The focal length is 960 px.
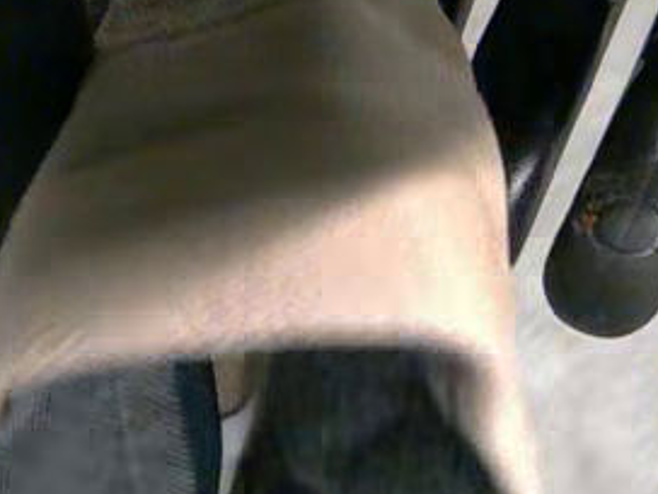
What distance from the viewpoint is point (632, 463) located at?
2.292 feet

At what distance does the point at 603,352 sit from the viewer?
2.312ft

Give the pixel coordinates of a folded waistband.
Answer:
(276, 219)

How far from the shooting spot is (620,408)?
702 millimetres

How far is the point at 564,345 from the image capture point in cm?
71.4

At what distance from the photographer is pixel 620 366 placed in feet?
2.30

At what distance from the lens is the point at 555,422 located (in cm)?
71.9
